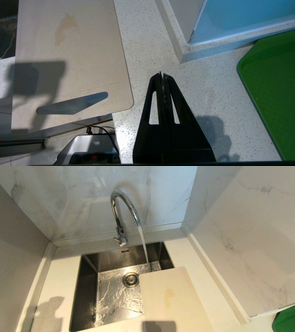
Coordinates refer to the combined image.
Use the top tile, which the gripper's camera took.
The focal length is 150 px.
Query: Would the slot handle at (71, 105) make it through a 7 cm-wide passage? Write 1 for yes and 0 for no.
Result: 1
Query: Give the depth of the green tray at (271, 92) relative to the camera.
Result: Close to 30.4 cm.
Query: The slot handle at (71, 105), length end to end?
Result: Maybe 14.1 cm.
